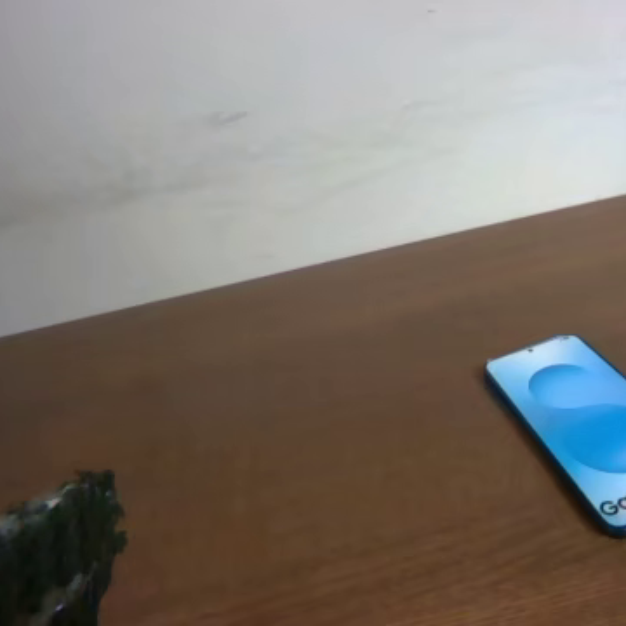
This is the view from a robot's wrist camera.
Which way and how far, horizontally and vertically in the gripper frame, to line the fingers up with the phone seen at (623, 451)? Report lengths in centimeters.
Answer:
It's 13.1 centimeters to the right and 13.2 centimeters down in the gripper's frame.
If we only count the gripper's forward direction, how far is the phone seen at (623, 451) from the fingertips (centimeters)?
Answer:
Close to 17.5 centimeters.
